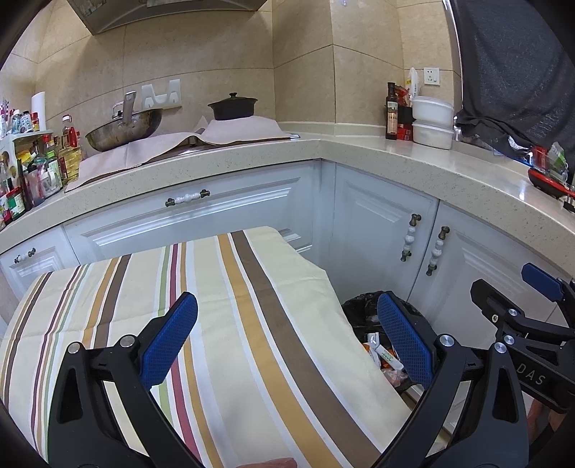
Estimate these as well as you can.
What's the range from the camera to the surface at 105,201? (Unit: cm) 39.5
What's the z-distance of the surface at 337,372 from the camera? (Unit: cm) 21.0
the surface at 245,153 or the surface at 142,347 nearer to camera surface at 142,347
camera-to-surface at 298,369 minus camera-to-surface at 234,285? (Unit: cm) -13.0
